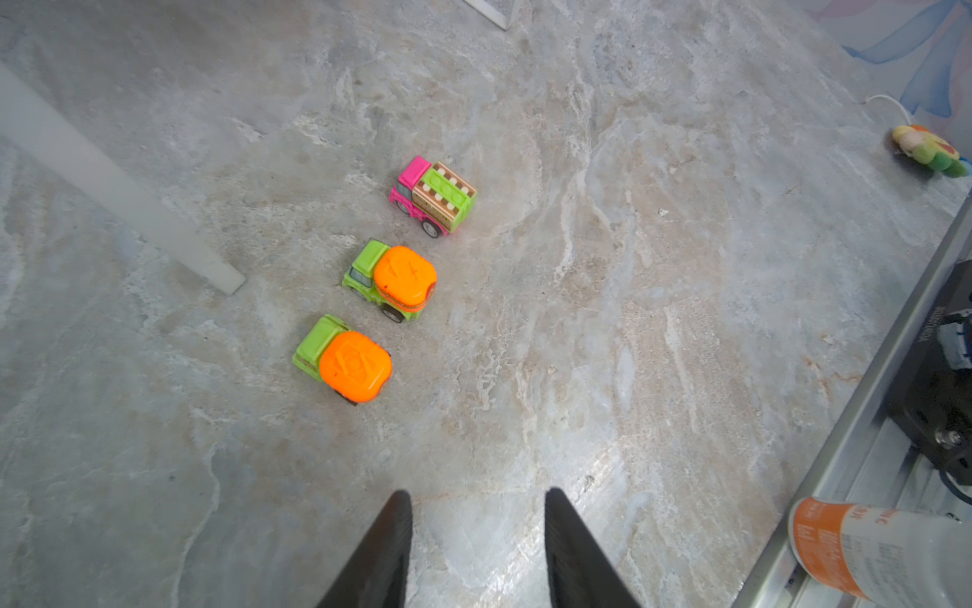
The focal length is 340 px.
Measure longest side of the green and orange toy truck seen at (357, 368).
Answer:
1.7 in
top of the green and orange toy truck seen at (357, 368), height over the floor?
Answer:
1.5 in
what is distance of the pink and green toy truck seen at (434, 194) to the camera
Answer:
7.5 in
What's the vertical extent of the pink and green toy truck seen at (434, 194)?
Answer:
1.3 in
